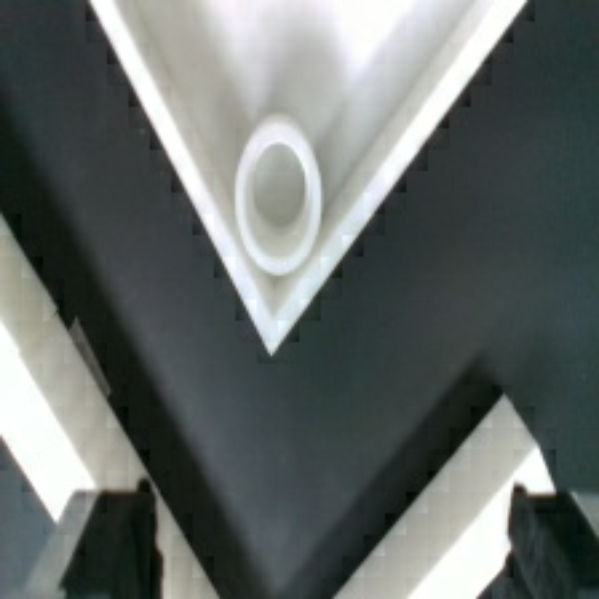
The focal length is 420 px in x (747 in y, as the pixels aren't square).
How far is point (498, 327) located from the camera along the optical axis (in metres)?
0.195

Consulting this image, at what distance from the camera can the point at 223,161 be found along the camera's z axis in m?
0.179

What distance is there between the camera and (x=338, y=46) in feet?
0.573

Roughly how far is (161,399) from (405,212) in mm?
121

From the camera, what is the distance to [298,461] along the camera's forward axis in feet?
0.668

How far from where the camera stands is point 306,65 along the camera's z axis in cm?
17.5

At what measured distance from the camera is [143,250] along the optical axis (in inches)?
7.27

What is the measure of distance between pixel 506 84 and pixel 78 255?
18.7 cm

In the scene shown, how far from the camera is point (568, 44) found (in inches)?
6.95

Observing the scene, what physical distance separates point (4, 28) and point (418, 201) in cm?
17.4

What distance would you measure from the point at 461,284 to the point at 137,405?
151 mm

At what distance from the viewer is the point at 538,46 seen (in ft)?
0.578

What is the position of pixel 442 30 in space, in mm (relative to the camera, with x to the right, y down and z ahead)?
(57, -61, 175)

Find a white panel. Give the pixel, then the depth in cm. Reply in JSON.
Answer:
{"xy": [362, 81], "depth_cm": 17.7}

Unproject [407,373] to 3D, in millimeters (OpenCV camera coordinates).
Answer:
(49, 21, 198)
